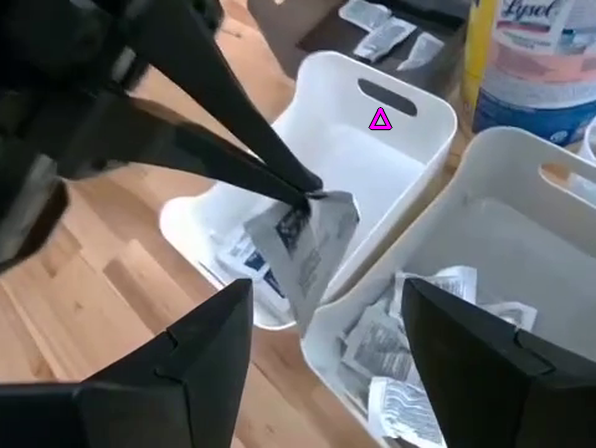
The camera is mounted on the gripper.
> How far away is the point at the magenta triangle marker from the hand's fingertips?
0.260 m
